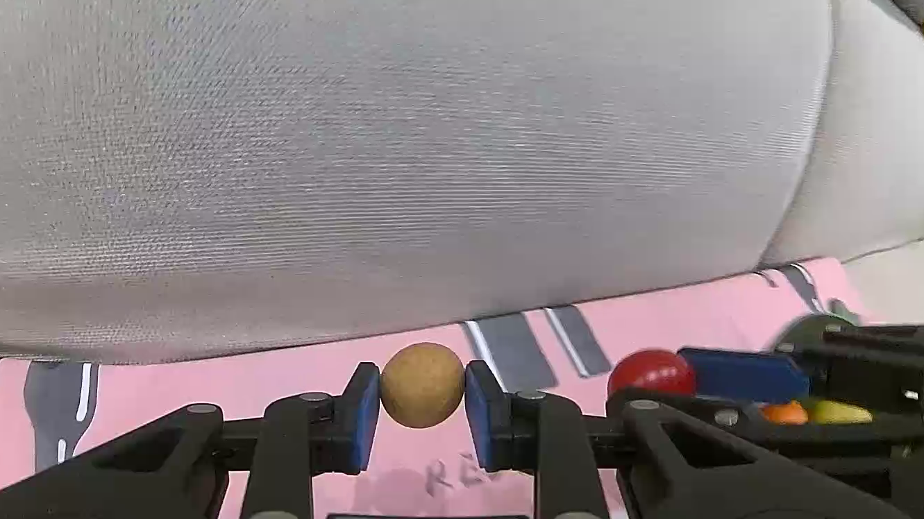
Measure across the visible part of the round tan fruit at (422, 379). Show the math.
Real span ≈ 2.3 cm
Endpoints: (422, 343), (422, 429)
Span in pixels = 429 − 343 = 86 px
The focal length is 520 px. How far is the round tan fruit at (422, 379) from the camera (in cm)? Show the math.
Distance from the camera = focal length × real span ÷ span in pixels = 520 × 2.3 ÷ 86 = 13.9 cm
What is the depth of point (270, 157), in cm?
23.2
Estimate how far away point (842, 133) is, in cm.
37.5
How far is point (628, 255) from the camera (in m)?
0.349
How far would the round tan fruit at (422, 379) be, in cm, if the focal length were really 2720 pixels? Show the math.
Distance from the camera = focal length × real span ÷ span in pixels = 2720 × 2.3 ÷ 86 = 72.7 cm
